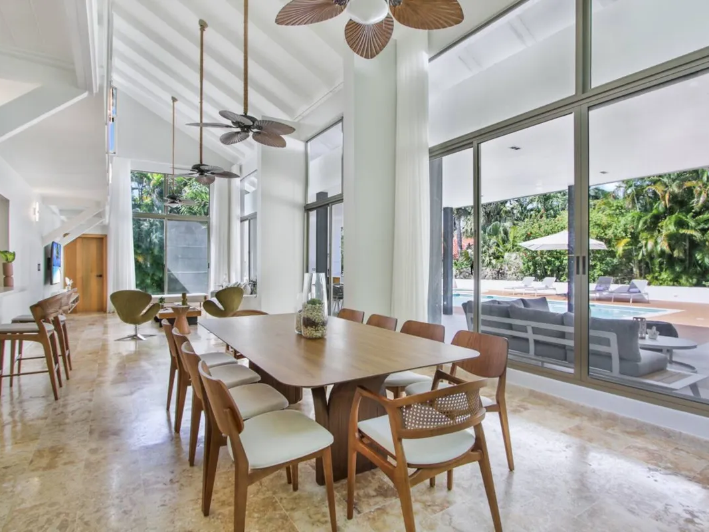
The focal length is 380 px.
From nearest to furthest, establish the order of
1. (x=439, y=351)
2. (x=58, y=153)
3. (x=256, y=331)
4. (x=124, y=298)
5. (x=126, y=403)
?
(x=439, y=351) < (x=256, y=331) < (x=126, y=403) < (x=58, y=153) < (x=124, y=298)

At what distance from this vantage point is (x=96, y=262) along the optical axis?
9.72 meters

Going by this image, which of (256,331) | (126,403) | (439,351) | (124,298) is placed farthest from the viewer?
(124,298)

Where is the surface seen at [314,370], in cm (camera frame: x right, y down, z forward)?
(-17, 45, 166)

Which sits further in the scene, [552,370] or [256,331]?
[552,370]

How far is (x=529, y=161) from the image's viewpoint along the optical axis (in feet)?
11.8

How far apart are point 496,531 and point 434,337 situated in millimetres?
1146

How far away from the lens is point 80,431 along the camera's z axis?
2666mm

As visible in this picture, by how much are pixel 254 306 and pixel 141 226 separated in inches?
183

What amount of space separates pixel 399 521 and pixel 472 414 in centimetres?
64

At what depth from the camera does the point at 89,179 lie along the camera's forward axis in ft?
17.1

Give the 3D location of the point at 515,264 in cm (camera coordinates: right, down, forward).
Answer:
(156, -2, 367)

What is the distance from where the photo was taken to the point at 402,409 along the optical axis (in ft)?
4.52

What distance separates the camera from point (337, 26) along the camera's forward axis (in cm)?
476

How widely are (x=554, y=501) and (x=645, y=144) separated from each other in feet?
8.28

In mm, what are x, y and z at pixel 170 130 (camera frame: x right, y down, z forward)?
(-4561, -3375, 9586)

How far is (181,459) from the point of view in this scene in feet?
7.54

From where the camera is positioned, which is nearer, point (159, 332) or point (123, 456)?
point (123, 456)

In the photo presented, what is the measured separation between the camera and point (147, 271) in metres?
9.72

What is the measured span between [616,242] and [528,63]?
182cm

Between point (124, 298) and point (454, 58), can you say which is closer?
point (454, 58)

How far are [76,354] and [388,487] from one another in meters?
4.79

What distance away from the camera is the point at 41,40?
236cm
